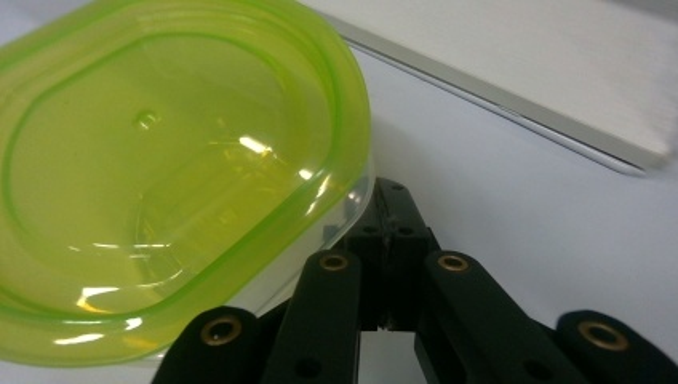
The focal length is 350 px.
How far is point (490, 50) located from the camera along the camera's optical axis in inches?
6.16

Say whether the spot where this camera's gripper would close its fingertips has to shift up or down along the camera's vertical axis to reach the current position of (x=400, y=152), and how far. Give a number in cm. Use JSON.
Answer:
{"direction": "up", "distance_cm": 2.3}

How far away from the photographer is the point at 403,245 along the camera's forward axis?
3.09 inches

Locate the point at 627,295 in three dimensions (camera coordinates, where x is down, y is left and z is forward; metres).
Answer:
(0.036, -0.100, 0.120)

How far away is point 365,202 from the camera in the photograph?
105 mm

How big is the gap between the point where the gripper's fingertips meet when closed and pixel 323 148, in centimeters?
3.5

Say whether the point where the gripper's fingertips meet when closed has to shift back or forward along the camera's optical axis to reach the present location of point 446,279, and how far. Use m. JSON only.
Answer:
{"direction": "back", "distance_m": 0.045}

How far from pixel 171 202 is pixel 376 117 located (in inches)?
3.63

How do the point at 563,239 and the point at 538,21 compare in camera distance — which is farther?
the point at 538,21

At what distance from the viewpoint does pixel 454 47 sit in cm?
15.8

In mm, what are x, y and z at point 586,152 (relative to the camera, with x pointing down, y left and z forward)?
(-16, -103, 143)

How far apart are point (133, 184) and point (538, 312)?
0.156 metres

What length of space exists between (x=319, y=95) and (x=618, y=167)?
12.6cm

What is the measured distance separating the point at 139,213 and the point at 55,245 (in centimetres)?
2.8

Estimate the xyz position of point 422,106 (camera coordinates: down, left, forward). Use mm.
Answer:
(-39, -39, 160)

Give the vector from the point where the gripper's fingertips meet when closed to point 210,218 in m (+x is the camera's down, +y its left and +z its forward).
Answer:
(0.003, 0.054, 0.010)

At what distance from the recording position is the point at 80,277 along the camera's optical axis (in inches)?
4.32

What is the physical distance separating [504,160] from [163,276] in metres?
0.136

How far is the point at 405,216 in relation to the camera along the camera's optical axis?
0.087 metres

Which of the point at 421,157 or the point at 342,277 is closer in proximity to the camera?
the point at 342,277

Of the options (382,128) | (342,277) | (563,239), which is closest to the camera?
(342,277)

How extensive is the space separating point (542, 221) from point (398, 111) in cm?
7.5

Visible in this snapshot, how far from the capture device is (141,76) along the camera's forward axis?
0.544 feet

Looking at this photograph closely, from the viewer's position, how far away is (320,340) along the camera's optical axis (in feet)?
0.172

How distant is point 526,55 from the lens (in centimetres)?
15.4

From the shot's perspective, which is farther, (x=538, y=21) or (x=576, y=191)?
(x=538, y=21)

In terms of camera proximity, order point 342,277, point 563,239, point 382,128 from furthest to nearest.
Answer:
1. point 382,128
2. point 563,239
3. point 342,277
